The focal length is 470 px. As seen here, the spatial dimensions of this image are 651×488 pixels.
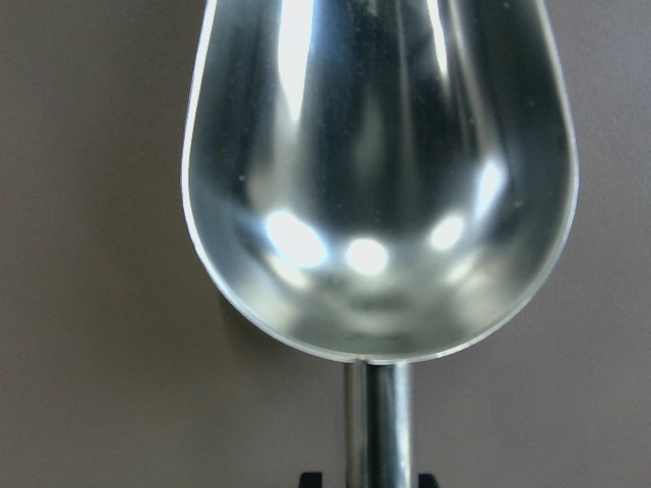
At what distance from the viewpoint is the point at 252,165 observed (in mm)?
135

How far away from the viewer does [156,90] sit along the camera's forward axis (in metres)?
0.159

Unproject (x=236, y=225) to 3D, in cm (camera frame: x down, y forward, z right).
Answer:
(-0.5, 13.1, -2.5)

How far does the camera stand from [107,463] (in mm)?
176

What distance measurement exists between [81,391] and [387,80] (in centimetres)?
15.4

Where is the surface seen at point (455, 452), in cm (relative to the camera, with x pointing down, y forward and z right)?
(7.6, 17.0, 4.6)

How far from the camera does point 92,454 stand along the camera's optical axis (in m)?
0.176

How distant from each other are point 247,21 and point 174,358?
11.5 centimetres

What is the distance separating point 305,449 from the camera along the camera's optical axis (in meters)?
0.172

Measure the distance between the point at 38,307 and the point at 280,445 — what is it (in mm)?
101

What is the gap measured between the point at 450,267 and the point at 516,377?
0.059 metres

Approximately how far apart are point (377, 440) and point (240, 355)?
69 millimetres

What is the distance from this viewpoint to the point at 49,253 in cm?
16.8

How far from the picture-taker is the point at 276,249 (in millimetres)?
134

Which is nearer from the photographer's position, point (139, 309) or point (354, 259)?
point (354, 259)

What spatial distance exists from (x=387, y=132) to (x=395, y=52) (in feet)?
0.079

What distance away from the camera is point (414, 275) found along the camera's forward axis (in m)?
0.136

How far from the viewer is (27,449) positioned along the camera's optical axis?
0.177 meters

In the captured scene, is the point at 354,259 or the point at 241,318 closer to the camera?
the point at 354,259

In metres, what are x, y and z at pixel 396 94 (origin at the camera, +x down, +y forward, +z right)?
(-0.045, 0.142, 0.021)

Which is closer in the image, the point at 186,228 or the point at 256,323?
the point at 256,323
